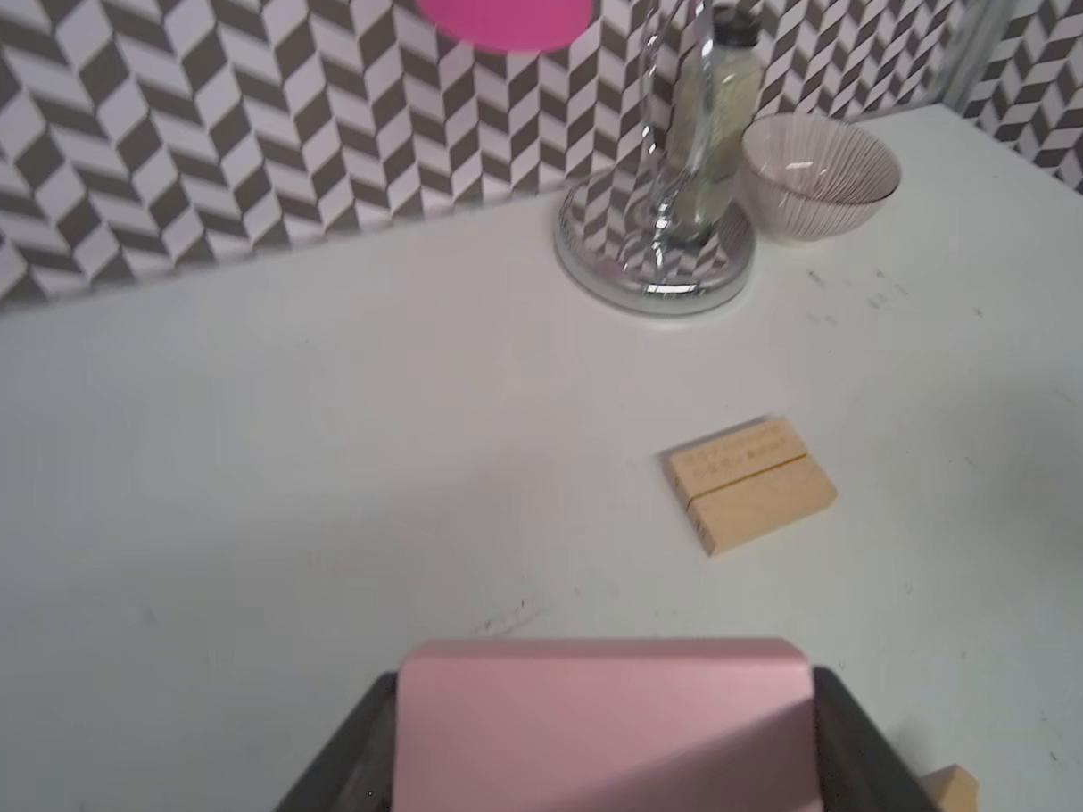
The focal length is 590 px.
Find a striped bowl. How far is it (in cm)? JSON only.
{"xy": [821, 174], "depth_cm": 48.0}
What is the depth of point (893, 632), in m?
0.28
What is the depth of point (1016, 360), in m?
0.40
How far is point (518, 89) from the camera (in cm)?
46.6
